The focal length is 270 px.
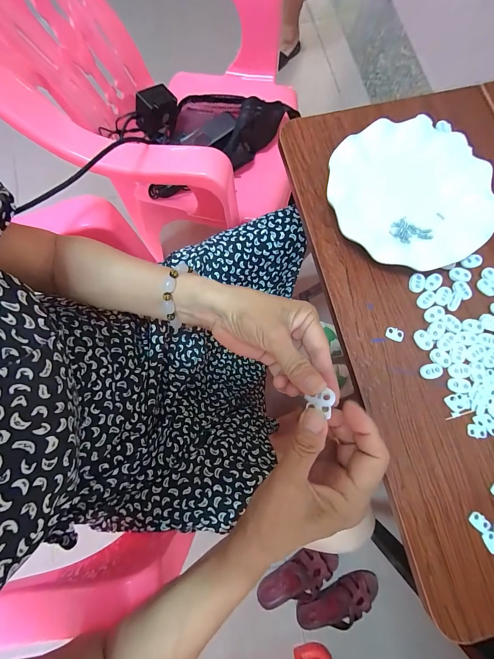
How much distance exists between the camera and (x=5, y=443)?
17.8 cm

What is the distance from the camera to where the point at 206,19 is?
1.916 ft

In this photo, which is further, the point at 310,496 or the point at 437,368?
the point at 437,368

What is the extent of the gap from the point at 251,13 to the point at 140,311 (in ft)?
2.62

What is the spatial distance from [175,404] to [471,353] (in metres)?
0.38

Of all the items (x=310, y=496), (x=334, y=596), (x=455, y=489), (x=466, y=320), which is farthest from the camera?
(x=334, y=596)

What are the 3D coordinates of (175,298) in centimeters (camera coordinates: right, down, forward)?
(-6.7, -2.8, 25.3)

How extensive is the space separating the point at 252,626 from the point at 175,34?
151.7cm

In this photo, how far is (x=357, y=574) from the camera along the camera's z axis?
2.265ft

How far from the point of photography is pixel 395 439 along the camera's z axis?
279 millimetres

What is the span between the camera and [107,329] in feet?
1.17

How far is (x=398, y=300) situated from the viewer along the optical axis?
0.31 m

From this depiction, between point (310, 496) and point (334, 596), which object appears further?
point (334, 596)

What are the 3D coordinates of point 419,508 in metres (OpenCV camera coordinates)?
(0.169, 0.177, 0.262)

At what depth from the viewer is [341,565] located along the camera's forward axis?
0.87 m

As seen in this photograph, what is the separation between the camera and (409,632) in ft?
2.41

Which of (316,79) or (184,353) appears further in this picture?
(316,79)

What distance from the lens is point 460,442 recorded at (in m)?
0.28

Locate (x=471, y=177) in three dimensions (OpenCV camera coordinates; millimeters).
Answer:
(267, -180, 328)

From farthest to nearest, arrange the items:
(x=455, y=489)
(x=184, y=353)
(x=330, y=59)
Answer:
(x=330, y=59) → (x=184, y=353) → (x=455, y=489)

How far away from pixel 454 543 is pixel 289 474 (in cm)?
21.1

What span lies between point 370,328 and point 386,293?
0.05m

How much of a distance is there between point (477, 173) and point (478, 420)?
286mm
